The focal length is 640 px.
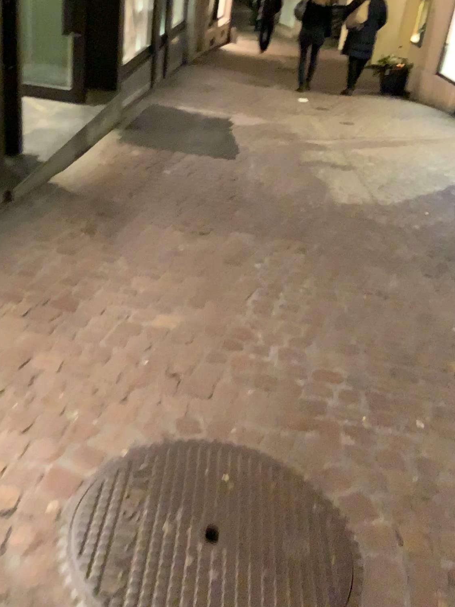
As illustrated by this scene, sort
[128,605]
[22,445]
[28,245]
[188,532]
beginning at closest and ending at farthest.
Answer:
[128,605]
[188,532]
[22,445]
[28,245]

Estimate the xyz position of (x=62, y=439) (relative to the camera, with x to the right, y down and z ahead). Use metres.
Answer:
(-0.47, 0.39, 1.85)

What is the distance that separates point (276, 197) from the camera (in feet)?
14.6

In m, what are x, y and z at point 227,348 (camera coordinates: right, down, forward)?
(0.00, 0.17, 2.47)

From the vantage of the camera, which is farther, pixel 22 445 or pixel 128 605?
pixel 22 445

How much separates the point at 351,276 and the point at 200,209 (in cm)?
109

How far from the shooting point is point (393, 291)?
3.27 meters

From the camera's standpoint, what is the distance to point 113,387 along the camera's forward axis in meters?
2.12

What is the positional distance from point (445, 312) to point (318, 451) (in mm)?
1405

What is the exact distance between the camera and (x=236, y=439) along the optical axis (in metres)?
1.98

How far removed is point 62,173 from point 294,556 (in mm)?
3178

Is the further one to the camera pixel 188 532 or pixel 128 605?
pixel 188 532

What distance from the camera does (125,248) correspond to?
319 cm

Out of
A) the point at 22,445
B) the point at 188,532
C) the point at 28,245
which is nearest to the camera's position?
the point at 188,532

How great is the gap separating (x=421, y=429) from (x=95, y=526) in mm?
1138

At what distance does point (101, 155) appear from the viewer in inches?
184

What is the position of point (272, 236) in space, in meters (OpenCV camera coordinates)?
(0.26, -0.39, 3.72)

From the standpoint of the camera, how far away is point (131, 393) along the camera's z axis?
211cm

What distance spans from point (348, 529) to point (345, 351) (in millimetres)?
988

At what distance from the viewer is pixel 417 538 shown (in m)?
1.72

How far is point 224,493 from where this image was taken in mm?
1765

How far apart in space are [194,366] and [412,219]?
8.88 ft
